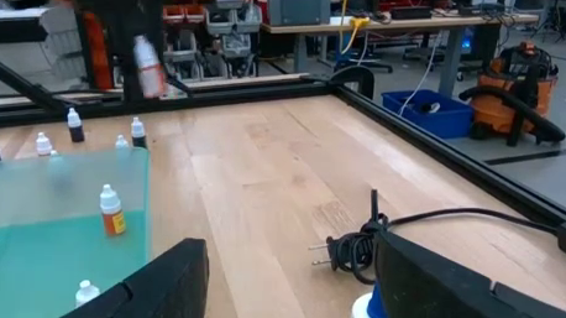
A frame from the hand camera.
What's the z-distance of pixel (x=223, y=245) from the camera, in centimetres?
The camera is 35.2 centimetres from pixel (x=223, y=245).
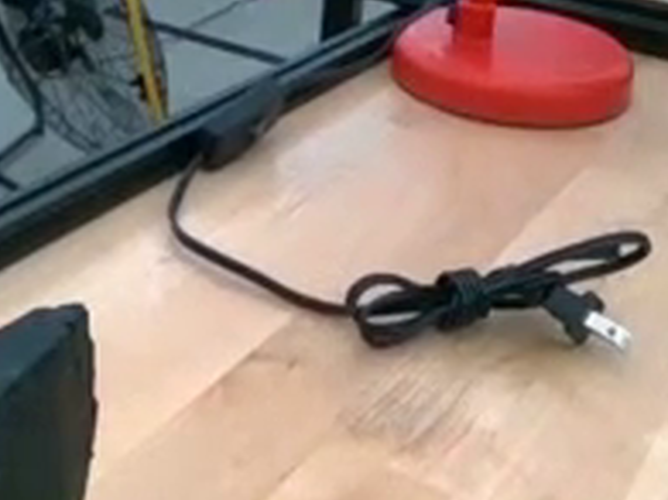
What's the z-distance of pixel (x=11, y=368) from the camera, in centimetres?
The camera is 9.0 centimetres from pixel (x=11, y=368).
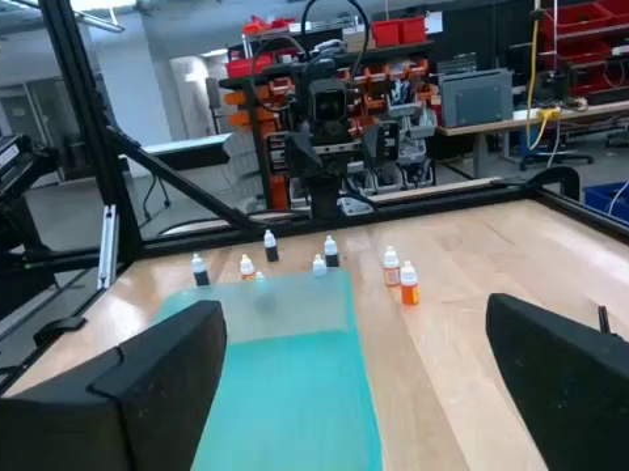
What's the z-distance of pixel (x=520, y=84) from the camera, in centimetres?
The camera is 260.5 centimetres from pixel (x=520, y=84).
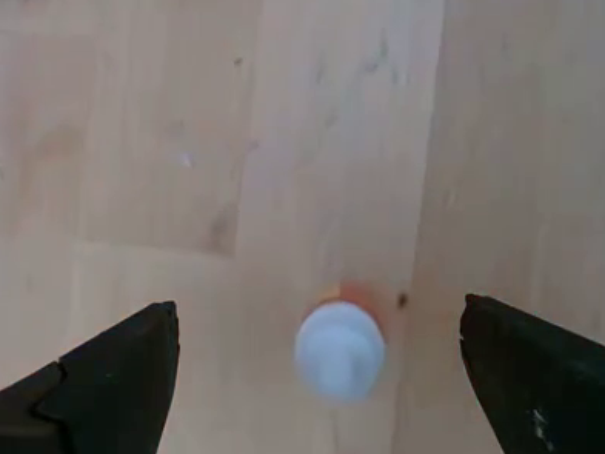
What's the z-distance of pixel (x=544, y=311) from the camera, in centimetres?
The camera is 13.2 centimetres from pixel (x=544, y=311).
